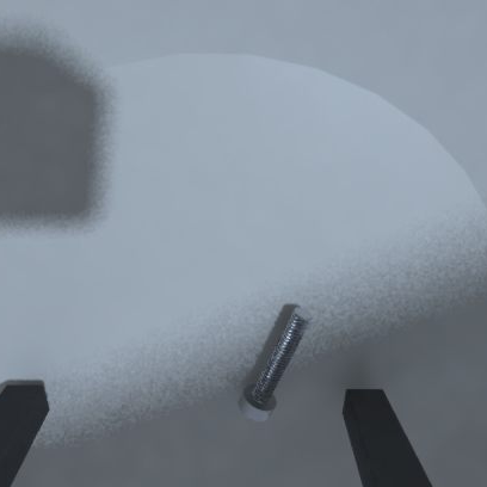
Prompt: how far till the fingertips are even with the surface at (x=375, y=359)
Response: Close to 0.5 centimetres.

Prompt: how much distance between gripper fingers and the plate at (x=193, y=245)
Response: Around 4.4 centimetres to the plate.

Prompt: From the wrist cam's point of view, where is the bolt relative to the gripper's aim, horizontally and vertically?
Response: Move the gripper 1.8 centimetres to the right and 0.4 centimetres up.

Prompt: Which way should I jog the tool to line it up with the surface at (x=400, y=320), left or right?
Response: Right, judging by the image.

